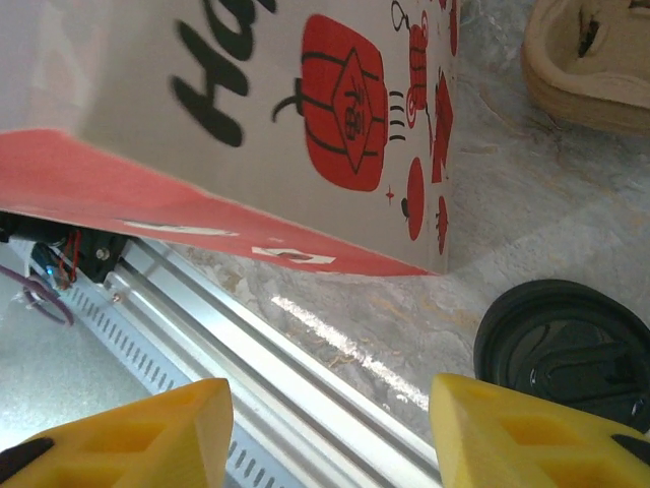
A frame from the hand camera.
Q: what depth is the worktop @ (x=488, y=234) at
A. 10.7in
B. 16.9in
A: A
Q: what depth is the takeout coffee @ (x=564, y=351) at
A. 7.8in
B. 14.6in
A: A
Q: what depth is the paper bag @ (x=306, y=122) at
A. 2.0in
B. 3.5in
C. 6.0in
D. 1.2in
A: B
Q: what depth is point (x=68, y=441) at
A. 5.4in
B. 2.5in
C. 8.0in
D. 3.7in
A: B
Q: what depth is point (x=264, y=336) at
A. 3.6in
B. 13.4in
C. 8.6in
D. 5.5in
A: B
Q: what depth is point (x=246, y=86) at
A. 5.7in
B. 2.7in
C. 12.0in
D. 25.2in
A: B
